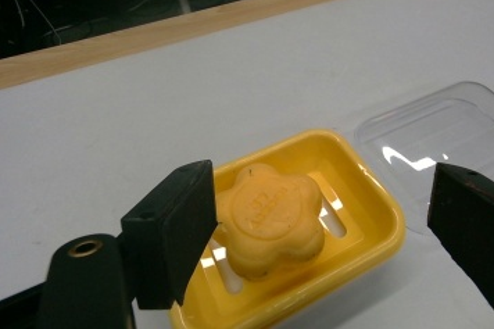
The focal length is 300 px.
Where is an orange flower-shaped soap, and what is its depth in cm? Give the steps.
Position in the image: (272, 218)
Endpoints: (224, 233), (323, 196)
Apparent size = sqrt((323 - 224)^2 + (233 - 196)^2) = 106 px
True size: about 5.6 cm
Depth = focal length * true size / apparent size = 300 * 5.6 / 106 = 15.8 cm
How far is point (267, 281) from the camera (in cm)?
16.9
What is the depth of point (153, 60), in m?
0.301
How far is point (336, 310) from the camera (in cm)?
17.0
